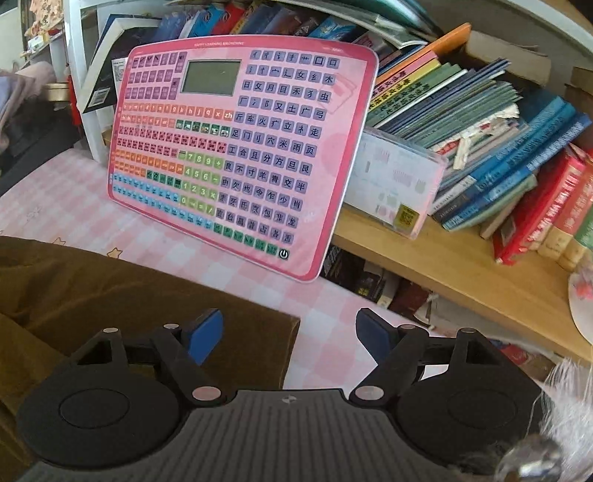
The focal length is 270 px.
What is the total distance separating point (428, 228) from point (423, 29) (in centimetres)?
19.4

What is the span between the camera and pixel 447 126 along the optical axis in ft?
0.633

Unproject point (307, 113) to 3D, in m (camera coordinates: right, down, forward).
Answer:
(0.017, -0.109, 0.207)

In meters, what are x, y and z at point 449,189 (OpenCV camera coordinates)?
(0.156, -0.056, 0.231)

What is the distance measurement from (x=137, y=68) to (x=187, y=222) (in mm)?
214

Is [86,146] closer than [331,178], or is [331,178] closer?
[331,178]

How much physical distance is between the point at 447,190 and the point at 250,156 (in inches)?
7.47

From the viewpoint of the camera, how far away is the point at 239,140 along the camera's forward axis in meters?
0.235

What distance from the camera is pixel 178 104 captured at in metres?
0.248

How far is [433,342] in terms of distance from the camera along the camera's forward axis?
0.081 meters

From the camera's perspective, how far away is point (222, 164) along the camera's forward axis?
0.248 meters

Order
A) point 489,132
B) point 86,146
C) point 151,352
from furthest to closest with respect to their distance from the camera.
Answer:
point 86,146, point 489,132, point 151,352

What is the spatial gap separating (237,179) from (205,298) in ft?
0.362

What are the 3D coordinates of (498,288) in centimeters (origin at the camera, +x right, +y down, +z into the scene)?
(20.4, 4.0, 20.8)

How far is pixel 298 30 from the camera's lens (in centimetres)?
19.6

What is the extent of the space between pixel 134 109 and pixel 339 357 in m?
0.350

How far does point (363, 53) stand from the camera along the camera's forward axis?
0.575 ft

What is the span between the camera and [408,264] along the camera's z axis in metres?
0.227

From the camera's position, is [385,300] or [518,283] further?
[385,300]

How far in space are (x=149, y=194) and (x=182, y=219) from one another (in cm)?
6.0

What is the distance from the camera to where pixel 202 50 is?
8.71 inches

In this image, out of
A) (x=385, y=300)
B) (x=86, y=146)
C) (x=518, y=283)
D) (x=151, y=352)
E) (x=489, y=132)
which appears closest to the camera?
(x=151, y=352)
